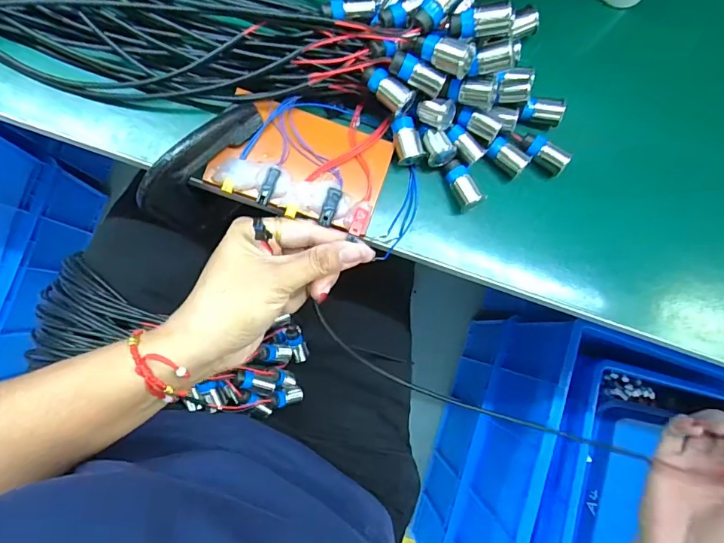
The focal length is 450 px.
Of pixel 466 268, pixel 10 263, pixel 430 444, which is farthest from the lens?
pixel 430 444

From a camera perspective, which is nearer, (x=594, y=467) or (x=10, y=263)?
(x=594, y=467)

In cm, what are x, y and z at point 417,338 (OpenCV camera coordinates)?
(13.3, 16.0, 109.3)

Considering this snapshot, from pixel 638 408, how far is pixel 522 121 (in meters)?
0.535

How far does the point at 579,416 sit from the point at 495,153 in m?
0.501

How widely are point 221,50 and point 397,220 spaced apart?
0.164m

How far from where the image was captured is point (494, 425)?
781 millimetres

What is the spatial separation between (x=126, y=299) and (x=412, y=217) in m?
0.278

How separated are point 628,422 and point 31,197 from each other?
3.328ft

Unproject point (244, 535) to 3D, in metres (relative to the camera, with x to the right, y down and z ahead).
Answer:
(-0.052, 0.118, 0.202)

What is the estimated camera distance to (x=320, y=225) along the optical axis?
310 millimetres

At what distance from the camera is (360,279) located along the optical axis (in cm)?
51.8

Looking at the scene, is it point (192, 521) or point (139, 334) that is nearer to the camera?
point (192, 521)

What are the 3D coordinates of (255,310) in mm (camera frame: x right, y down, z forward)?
(-66, 24, 281)

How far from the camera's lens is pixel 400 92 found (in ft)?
0.968

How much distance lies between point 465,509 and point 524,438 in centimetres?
21.2

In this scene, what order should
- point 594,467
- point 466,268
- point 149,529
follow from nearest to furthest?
point 149,529 < point 466,268 < point 594,467

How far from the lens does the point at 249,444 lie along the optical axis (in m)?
0.389

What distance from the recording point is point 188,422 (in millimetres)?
388

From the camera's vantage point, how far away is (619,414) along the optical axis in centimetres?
66.4

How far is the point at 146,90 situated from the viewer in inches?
12.10

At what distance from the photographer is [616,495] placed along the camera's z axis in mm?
632

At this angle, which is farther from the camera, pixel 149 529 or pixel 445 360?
pixel 445 360
